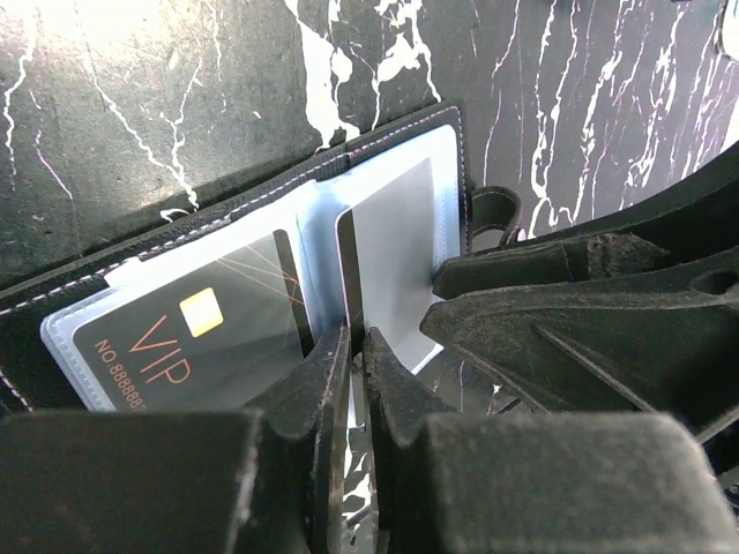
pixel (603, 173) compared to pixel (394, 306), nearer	Pixel (394, 306).
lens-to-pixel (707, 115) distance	39.7 cm.
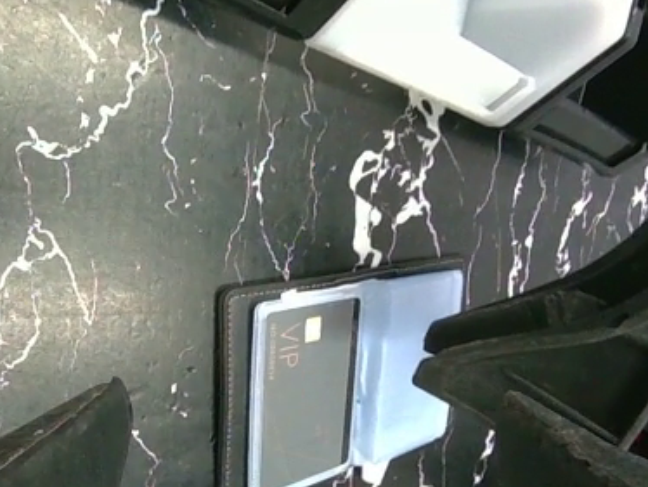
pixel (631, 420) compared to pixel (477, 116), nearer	Pixel (631, 420).
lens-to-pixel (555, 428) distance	10.8 cm.
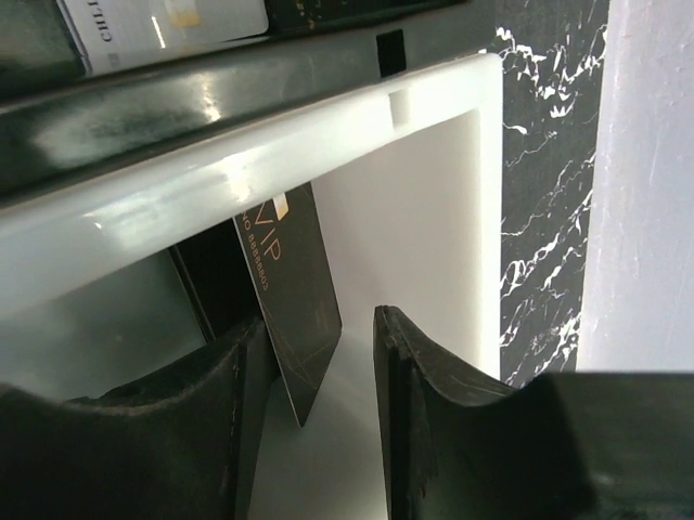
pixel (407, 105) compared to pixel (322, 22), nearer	Pixel (407, 105).
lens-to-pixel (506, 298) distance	31.5 cm.
